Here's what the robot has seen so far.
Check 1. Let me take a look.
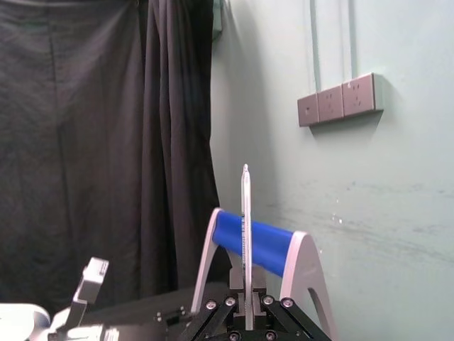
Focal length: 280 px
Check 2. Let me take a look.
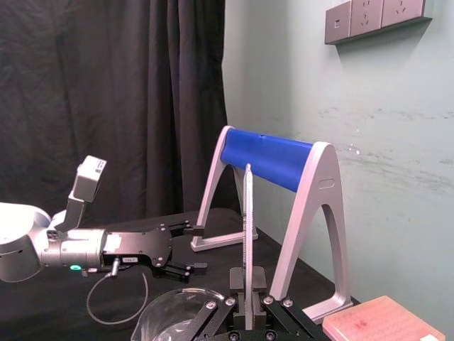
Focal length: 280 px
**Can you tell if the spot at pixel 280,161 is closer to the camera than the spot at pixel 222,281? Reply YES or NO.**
YES

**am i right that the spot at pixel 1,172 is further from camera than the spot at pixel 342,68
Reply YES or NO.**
YES

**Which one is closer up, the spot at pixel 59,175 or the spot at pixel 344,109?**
the spot at pixel 344,109

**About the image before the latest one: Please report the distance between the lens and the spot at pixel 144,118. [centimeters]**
111.9 cm

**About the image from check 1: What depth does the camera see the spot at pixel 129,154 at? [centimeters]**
119.6 cm

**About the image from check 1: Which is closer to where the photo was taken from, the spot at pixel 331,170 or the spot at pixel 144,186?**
the spot at pixel 331,170

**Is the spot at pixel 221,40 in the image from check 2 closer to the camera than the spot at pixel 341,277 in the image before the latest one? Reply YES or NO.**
NO

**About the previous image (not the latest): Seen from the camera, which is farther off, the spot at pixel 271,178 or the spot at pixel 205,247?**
the spot at pixel 271,178

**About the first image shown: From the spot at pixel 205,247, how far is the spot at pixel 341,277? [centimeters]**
43.4 cm

